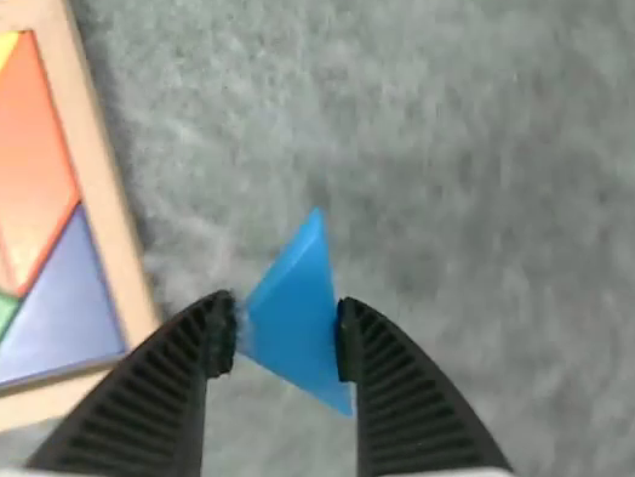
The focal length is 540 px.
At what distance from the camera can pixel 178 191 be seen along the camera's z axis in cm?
17.0

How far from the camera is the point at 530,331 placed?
0.19 meters

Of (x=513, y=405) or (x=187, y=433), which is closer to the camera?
(x=187, y=433)

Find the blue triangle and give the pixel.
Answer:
[297,291]

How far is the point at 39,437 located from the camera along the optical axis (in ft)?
0.59

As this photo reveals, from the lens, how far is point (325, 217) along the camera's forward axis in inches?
6.90

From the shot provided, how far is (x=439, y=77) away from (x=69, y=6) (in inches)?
4.41

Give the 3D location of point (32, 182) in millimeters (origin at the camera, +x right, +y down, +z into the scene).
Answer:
(-83, -16, 158)

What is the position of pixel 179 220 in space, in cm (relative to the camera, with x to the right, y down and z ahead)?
(-4.3, -0.6, 17.2)

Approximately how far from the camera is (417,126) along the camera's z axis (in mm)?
173

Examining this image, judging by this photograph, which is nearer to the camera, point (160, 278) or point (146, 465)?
point (146, 465)

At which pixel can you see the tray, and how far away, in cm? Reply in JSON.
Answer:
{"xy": [107, 164], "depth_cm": 15.9}

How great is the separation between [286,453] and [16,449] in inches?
3.48

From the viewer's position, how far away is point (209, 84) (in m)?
0.17

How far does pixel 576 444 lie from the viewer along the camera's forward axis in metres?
0.20

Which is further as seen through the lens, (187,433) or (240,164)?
(240,164)

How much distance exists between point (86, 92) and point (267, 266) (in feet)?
0.24

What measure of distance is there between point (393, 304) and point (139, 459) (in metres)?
0.11

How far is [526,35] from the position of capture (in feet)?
0.56
